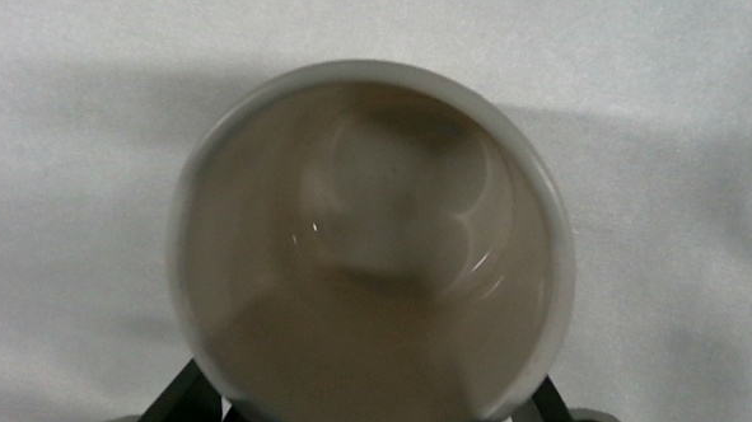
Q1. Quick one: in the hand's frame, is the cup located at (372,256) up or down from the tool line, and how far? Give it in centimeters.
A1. 3.0 centimeters up

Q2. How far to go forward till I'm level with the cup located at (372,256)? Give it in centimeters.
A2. 2.1 centimeters

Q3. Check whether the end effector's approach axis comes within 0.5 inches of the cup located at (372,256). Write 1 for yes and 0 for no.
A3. 0

